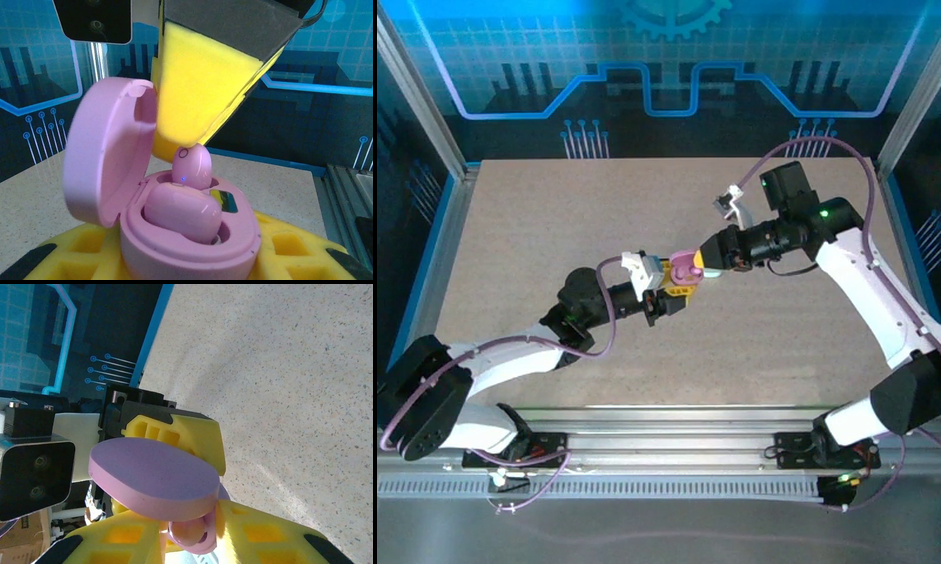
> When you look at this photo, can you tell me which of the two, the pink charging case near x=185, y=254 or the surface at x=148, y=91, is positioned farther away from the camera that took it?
the surface at x=148, y=91
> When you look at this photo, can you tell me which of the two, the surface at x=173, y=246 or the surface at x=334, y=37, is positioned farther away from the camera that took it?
the surface at x=334, y=37
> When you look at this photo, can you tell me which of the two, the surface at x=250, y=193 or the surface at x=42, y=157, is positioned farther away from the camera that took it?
the surface at x=42, y=157
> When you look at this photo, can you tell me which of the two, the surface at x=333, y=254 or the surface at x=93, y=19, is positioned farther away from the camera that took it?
the surface at x=93, y=19
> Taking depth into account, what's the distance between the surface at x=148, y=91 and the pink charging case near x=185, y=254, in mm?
about 53 mm
